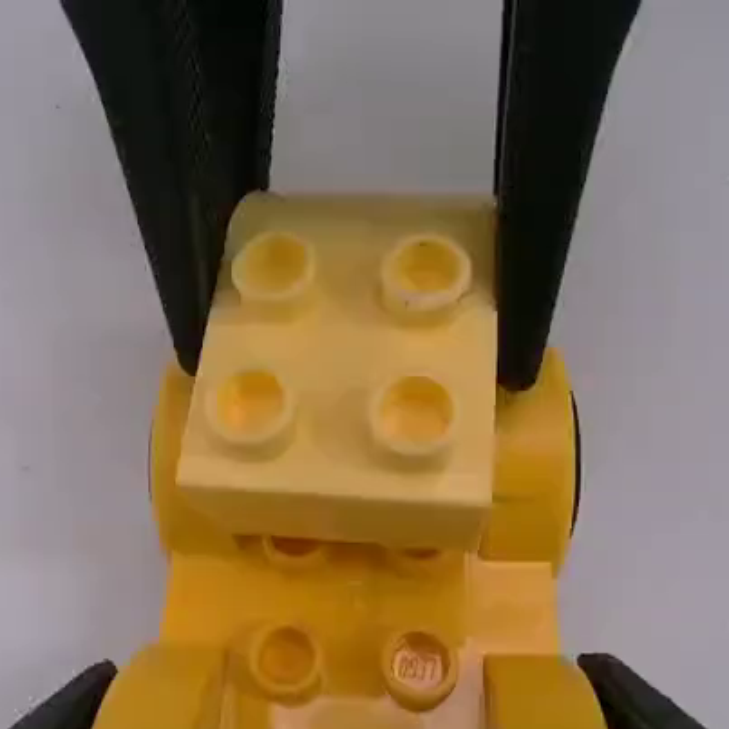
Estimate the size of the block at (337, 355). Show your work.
Real size ≈ 4.2 cm
Edge pixels: (332, 540), (342, 198)
Apparent size = √((342 - 332)² + (540 - 198)²) = 342 px
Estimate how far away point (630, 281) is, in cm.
14.3
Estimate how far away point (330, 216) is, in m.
0.087
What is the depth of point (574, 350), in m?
0.135
